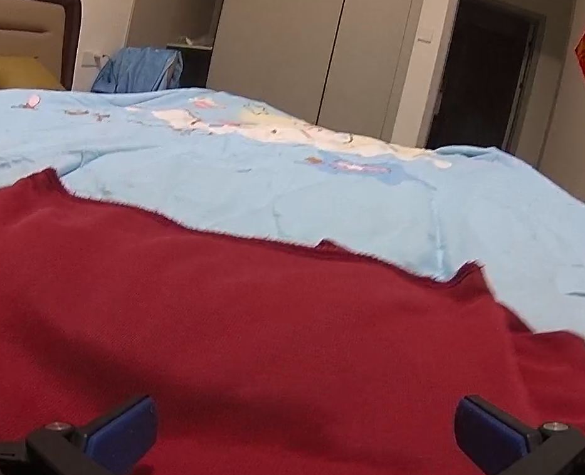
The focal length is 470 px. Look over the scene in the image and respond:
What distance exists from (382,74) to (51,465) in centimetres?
304.5

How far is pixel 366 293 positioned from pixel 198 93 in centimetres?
165.8

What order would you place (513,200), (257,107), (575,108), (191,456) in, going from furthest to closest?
(575,108), (257,107), (513,200), (191,456)

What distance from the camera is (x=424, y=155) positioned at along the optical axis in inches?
57.68

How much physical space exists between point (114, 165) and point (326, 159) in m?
0.488

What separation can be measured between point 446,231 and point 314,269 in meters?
0.293

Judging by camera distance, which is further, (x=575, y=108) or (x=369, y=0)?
(x=369, y=0)

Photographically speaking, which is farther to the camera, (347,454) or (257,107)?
(257,107)

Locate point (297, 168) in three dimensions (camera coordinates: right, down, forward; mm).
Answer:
(8, -117, 785)

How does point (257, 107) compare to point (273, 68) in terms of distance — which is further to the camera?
point (273, 68)

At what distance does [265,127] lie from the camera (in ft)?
4.675

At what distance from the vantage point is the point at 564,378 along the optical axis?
9.19 inches

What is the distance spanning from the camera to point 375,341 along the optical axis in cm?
22.9

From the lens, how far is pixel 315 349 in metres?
0.216

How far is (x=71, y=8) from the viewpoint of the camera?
2.006 m

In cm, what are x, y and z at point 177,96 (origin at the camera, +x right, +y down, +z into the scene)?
(-42.6, -52.9, 164.3)

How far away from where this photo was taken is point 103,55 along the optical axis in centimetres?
264.8

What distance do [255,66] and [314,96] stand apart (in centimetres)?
46.5

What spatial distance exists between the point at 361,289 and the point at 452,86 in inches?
167.28

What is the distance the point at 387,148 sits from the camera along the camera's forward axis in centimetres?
146.8

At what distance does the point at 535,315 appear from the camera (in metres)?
0.353

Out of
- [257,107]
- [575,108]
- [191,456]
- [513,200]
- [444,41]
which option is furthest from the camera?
[444,41]

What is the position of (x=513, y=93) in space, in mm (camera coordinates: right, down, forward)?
(2084, -1433, 3950)
